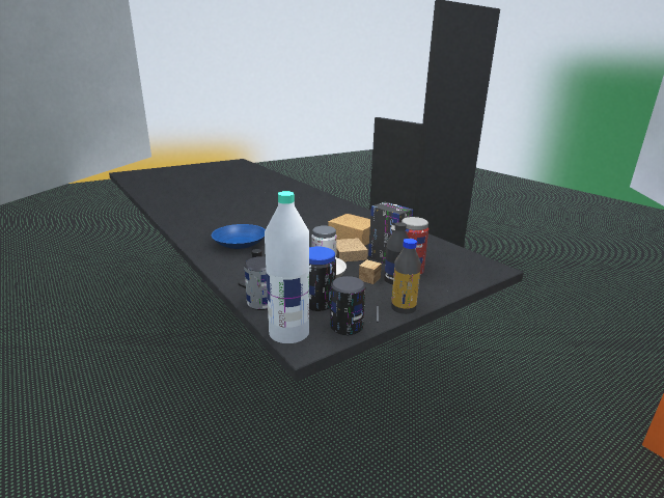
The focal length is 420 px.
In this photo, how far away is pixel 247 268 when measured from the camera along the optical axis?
3.167ft

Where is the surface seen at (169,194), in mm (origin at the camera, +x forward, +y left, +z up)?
(1879, 723, 243)

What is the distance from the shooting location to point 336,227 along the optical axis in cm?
140.3

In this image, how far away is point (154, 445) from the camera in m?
1.486

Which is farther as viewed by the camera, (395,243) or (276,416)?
(276,416)

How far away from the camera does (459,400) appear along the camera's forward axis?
1.716 meters

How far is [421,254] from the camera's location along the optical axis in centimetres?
115.2

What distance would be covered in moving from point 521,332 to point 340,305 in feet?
5.382

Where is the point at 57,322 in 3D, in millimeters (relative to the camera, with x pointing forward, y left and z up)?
(2181, 1420, -378)

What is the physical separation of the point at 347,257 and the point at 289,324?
0.432 metres

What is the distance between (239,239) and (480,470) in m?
1.123

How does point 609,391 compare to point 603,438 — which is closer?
point 603,438

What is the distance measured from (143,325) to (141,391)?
516 millimetres

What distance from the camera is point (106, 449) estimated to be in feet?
4.811

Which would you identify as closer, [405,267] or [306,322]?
[306,322]

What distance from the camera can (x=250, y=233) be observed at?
1.419 metres

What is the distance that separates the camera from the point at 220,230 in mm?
1394
